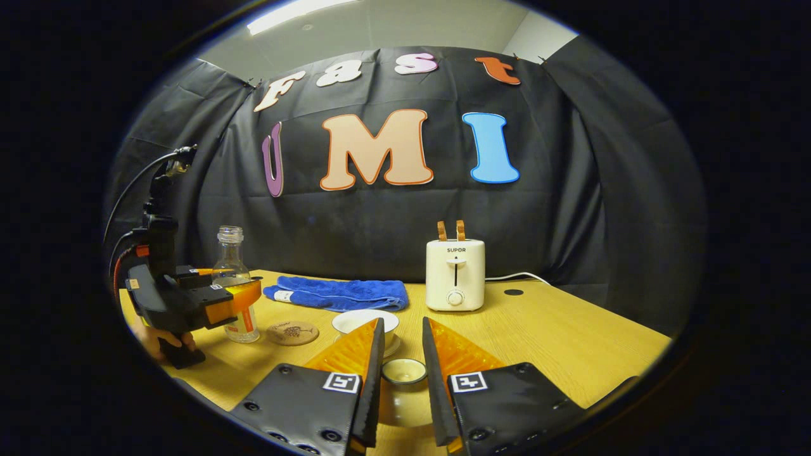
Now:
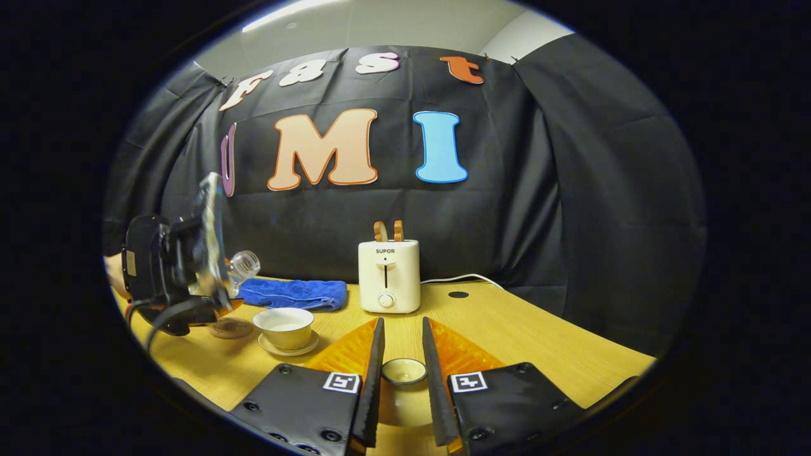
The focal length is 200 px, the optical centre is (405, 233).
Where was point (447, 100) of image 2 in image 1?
[490, 101]
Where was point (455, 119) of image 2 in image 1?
[502, 120]
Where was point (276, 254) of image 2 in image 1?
[331, 255]
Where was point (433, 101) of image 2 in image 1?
[478, 102]
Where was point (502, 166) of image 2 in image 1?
[550, 167]
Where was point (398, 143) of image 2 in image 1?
[451, 144]
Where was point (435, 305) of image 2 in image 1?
[494, 302]
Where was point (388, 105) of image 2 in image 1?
[436, 106]
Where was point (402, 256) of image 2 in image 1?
[471, 255]
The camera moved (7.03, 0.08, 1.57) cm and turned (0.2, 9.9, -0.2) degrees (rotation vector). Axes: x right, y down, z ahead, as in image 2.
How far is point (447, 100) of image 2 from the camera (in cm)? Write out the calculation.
In image 1: (490, 101)
Lens distortion: too large to triangulate
Depth by eye ≈ 59.2 cm
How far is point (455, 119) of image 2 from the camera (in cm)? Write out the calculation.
In image 1: (502, 120)
Lens distortion: too large to triangulate
Depth by eye ≈ 59.2 cm
